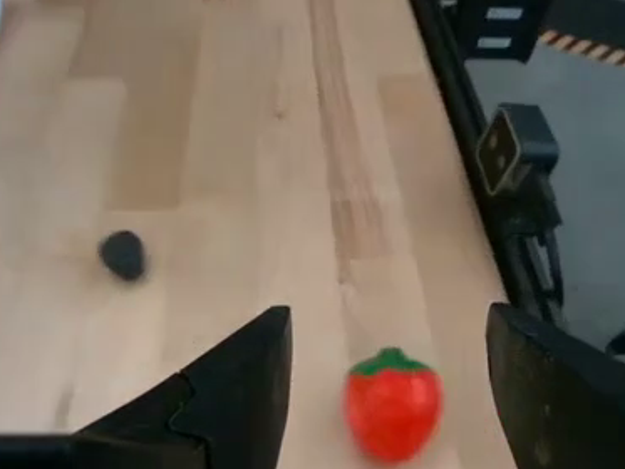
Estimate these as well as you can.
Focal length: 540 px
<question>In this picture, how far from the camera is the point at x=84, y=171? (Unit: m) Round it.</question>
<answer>~0.35 meters</answer>
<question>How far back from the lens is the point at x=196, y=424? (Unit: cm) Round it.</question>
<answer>~6 centimeters</answer>
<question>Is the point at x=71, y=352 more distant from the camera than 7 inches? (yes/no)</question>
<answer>yes</answer>
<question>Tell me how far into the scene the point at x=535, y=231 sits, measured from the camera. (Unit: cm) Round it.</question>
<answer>~31 centimeters</answer>
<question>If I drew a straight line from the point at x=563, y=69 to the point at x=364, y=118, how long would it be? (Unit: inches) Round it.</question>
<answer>~75 inches</answer>
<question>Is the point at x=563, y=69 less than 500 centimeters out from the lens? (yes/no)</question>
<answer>yes</answer>
